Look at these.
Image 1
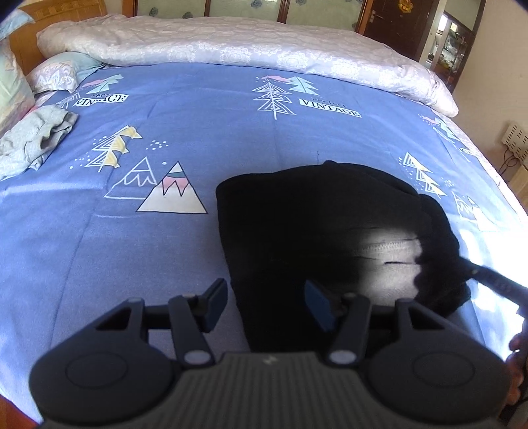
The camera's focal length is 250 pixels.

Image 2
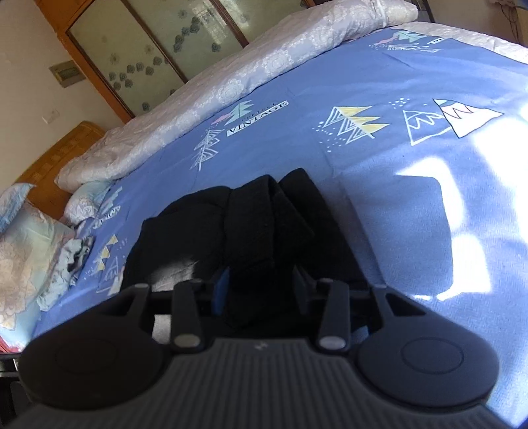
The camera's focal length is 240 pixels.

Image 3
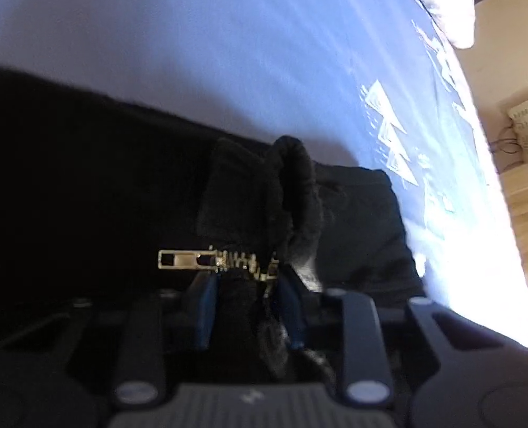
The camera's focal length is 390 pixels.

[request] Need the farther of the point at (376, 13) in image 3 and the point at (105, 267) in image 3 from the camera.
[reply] The point at (376, 13) in image 3.
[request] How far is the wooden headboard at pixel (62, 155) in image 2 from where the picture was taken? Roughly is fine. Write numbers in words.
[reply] One hundred twenty-two centimetres.
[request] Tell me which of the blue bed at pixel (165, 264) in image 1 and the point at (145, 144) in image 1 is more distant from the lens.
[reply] The point at (145, 144) in image 1.
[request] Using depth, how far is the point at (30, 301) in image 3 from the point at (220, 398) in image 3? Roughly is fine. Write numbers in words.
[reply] Ten centimetres.
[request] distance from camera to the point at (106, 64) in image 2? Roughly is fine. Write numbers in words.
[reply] One hundred sixty-nine centimetres.
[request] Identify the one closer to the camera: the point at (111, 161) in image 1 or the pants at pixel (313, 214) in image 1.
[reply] The pants at pixel (313, 214) in image 1.
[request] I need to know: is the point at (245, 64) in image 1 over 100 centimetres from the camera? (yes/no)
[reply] No.
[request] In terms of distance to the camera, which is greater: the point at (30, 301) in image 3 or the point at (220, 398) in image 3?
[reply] The point at (30, 301) in image 3.
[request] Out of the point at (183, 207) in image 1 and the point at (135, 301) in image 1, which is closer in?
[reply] The point at (135, 301) in image 1.
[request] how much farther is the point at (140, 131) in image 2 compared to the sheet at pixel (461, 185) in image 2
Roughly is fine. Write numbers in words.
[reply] One hundred three centimetres.
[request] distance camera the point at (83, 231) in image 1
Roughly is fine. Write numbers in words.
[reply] Twenty-three centimetres.
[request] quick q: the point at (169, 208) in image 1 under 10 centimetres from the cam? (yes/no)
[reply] No.
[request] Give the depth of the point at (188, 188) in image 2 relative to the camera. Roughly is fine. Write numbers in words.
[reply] Forty-seven centimetres.
